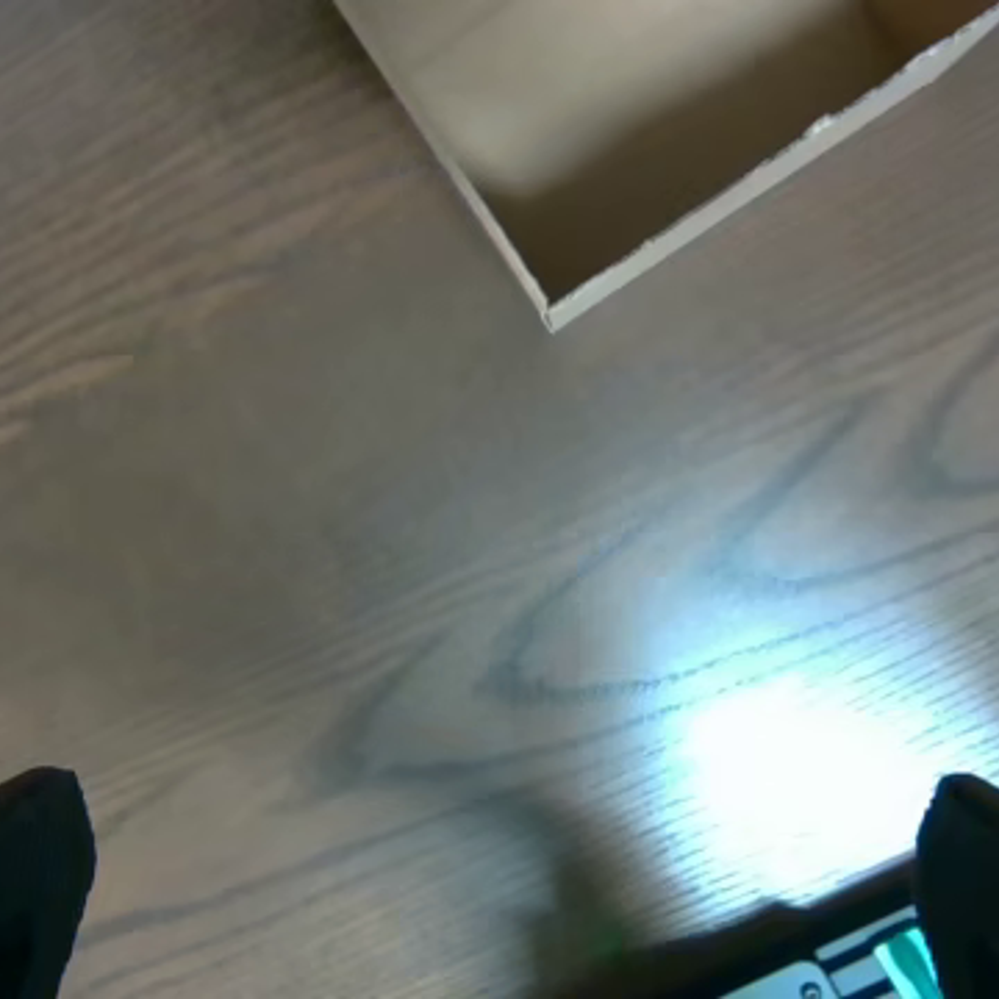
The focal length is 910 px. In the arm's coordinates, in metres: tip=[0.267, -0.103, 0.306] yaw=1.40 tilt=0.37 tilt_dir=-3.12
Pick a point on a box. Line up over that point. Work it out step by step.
Box: pixel (614, 112)
Where the gripper would land: (545, 512)
Error right in the picture ≈ 0.028 m
Error up in the picture ≈ 0.174 m
Picture right, in the arm's axes = (cos(yaw), sin(yaw)) = (cos(1.40), sin(1.40)) = (0.170, 0.985)
Picture up, in the arm's axes = (-sin(yaw), cos(yaw)) = (-0.985, 0.170)
Move = error right × picture right + error up × picture up = 0.028 × (0.170, 0.985) + 0.174 × (-0.985, 0.170) = (-0.167, 0.057) m
Target = tip + move = (0.267, -0.103) + (-0.167, 0.057) = (0.100, -0.046) m
Distance to move = √((-0.167)² + 0.057²) = 0.176 m
Lined up before the move (within 0.02 m)? 0.176 ≥ 0.02, so no
